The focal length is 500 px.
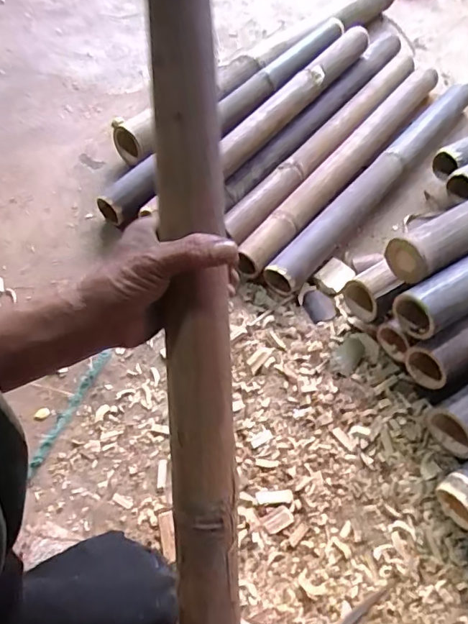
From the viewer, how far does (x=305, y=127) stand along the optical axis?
90.8cm

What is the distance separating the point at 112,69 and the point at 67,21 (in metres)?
0.201

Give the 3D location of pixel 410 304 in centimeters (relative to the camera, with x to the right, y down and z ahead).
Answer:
(21.6, -1.0, 63.3)

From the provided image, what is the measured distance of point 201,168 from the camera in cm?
38.5

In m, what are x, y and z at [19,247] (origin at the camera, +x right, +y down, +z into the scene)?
(-0.339, -0.102, 0.760)

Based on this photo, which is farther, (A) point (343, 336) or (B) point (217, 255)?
(A) point (343, 336)

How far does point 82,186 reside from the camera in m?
0.868

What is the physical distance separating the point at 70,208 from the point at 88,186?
6.8 centimetres

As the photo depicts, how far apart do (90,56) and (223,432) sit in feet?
3.094

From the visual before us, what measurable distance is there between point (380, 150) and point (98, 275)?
2.337 ft

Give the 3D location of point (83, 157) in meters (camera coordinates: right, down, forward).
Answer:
(-0.277, -0.282, 0.889)

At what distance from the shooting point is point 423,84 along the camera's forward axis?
103.8 cm

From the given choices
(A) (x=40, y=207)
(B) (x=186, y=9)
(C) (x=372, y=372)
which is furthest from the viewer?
(A) (x=40, y=207)

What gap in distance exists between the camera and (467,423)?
615 millimetres

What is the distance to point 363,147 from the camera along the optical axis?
905 mm

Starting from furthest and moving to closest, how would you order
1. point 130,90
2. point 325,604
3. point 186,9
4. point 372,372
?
point 130,90 > point 372,372 > point 325,604 > point 186,9

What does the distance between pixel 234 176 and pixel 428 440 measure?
486 mm

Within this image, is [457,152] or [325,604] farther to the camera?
[457,152]

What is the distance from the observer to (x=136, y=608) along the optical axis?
1.532 ft

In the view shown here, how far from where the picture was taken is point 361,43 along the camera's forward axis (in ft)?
3.349

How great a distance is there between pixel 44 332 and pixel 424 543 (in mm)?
501

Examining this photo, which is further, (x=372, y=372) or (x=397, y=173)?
(x=397, y=173)

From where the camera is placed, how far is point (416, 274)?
64.5cm
